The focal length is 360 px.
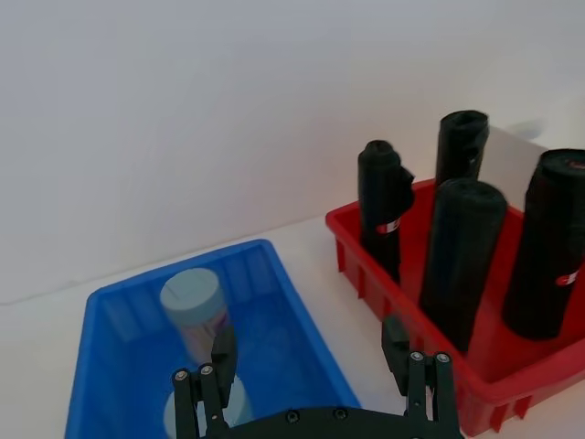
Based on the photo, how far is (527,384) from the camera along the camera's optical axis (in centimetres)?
21.7

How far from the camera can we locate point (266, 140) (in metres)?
0.441

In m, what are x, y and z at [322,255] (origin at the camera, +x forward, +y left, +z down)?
(0.454, -0.035, 0.052)

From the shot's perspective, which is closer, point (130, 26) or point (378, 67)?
point (130, 26)

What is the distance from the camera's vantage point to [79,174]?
1.264 feet

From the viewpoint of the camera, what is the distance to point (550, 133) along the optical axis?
0.519m

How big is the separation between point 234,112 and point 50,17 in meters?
0.184

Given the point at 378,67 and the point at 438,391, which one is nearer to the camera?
the point at 438,391

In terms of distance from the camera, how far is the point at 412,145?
0.523 m

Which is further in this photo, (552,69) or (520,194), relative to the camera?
(552,69)

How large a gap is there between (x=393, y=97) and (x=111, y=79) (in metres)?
0.333

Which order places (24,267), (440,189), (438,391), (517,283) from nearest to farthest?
(438,391), (440,189), (517,283), (24,267)

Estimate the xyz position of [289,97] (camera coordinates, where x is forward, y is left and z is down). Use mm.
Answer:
(424, 6, -138)

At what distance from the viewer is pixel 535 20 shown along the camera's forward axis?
484mm

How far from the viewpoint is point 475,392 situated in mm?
218

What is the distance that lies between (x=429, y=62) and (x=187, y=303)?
41.1cm

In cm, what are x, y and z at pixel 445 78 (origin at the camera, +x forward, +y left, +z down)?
(48.2, -20.4, -18.4)

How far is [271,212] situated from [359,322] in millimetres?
200

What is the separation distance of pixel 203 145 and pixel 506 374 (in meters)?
0.373

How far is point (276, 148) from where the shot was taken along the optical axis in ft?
1.480

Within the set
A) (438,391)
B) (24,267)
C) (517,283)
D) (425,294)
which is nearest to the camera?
(438,391)

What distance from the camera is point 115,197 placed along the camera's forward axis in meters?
0.411

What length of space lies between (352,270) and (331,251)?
69 millimetres
